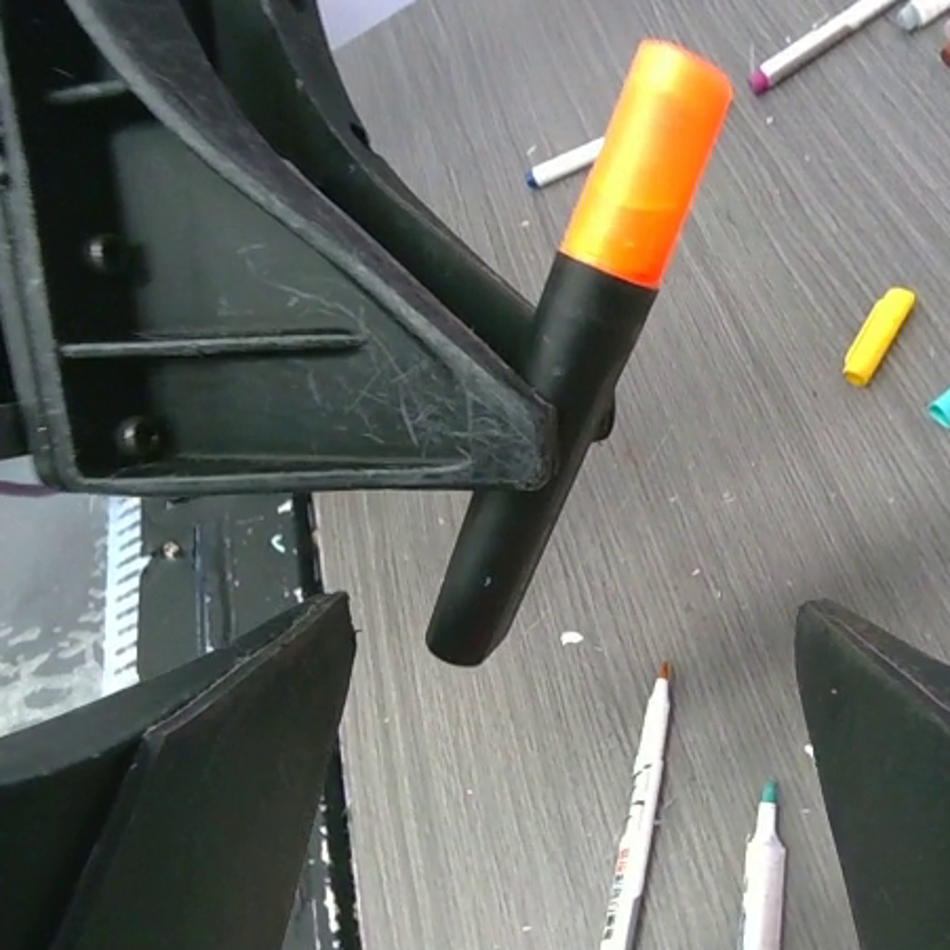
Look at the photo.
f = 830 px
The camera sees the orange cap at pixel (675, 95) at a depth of 11.7 centimeters.
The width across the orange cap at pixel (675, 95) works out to 1.5 centimeters.
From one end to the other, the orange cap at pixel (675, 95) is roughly 3.2 centimeters.
